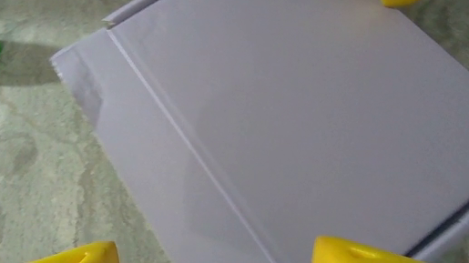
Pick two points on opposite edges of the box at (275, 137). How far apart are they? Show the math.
Actual size ≈ 17.7 cm
Opposite edges: (147, 217), (433, 41)
Apparent size = √((433 - 147)² + (217 - 41)²) = 336 px
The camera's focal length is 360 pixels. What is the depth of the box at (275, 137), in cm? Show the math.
Depth = focal length × actual size / apparent size = 360 × 17.7 / 336 = 19.0 cm
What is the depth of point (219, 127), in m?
0.18
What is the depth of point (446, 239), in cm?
15.7
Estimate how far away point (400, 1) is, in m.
0.19
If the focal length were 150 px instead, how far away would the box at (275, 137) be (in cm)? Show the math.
Depth = focal length × actual size / apparent size = 150 × 17.7 / 336 = 7.9 cm
